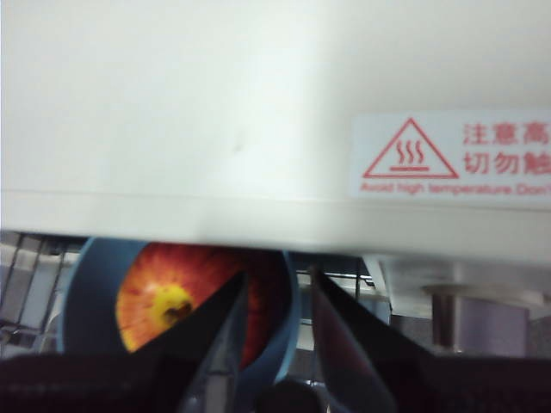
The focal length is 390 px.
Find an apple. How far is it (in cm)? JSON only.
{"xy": [186, 300], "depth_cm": 14.8}
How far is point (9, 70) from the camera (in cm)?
12.7
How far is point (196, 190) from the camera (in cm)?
9.8
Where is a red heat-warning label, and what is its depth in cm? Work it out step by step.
Pixel: (453, 158)
Opposite edges: (449, 111), (449, 200)
Apparent span = 200 - 111 = 89 px
True span ≈ 2.0 cm
Distance = focal length × true span / apparent span = 390 × 2.0 / 89 = 8.8 cm
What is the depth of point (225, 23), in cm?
10.7
